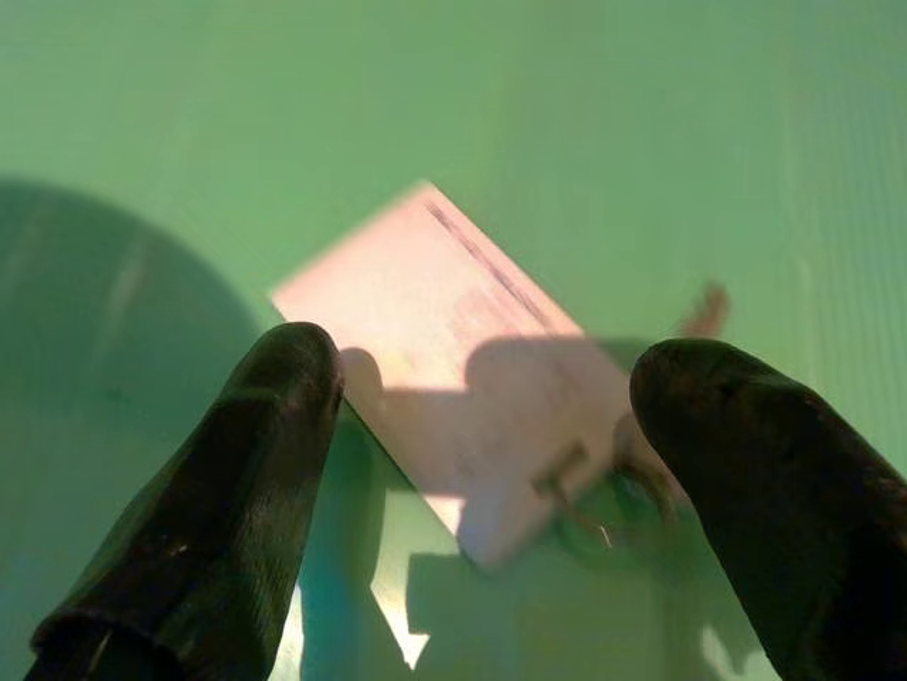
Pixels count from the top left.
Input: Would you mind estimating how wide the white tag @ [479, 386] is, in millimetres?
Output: 49 mm
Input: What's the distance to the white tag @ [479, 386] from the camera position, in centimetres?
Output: 12.0 cm
